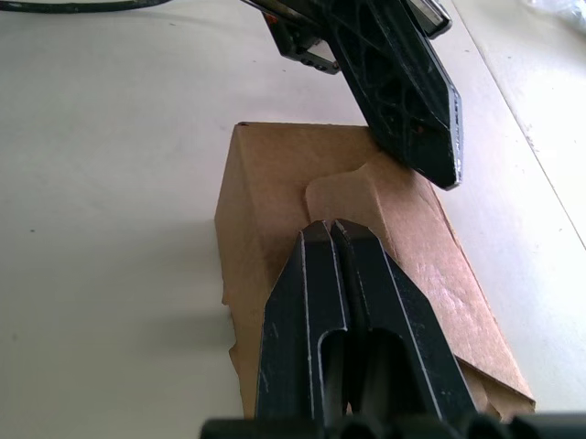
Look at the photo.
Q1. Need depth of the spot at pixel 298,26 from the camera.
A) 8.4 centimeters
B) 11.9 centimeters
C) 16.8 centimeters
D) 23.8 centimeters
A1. B) 11.9 centimeters

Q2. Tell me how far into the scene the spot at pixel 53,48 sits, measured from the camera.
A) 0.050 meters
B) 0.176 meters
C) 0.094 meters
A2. B) 0.176 meters

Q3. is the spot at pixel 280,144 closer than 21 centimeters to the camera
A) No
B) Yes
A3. B) Yes

